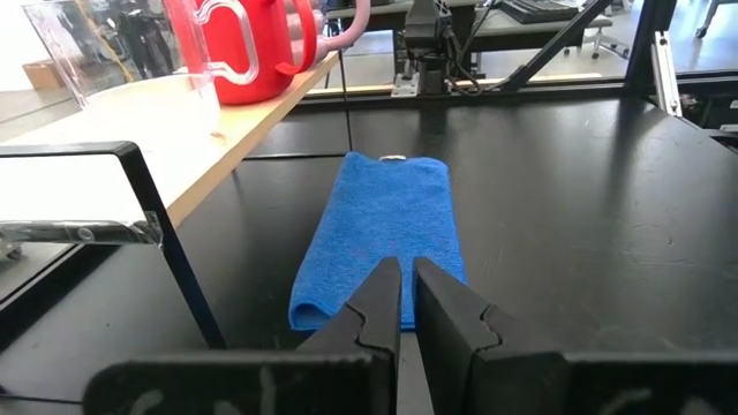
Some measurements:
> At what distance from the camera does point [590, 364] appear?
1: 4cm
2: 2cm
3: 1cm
1
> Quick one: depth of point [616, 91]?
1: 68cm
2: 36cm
1
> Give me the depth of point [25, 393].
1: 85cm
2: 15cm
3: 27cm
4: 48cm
3
